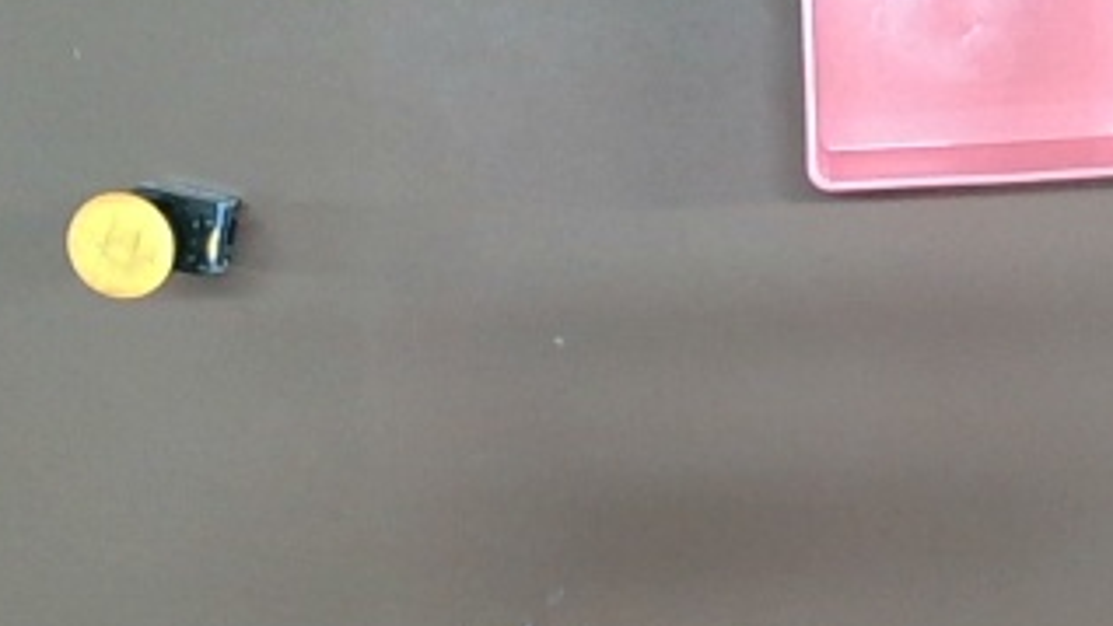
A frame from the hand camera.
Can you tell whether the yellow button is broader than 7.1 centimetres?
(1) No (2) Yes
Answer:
1
